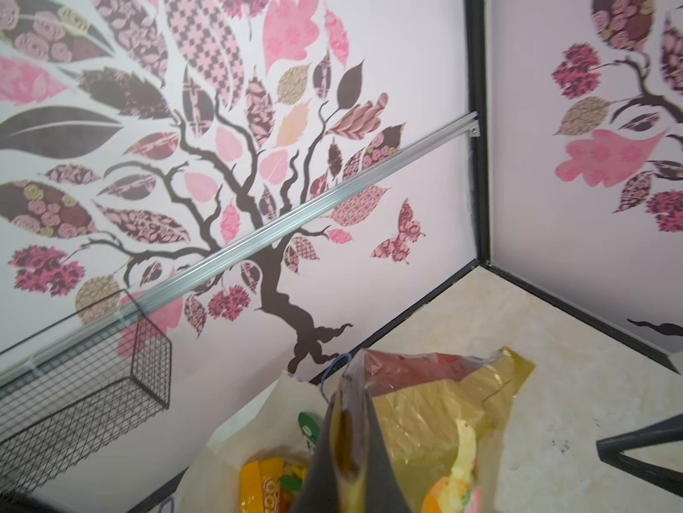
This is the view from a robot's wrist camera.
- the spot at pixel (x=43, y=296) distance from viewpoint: 469 mm
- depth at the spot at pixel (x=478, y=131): 716 mm
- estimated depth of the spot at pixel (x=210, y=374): 673 mm
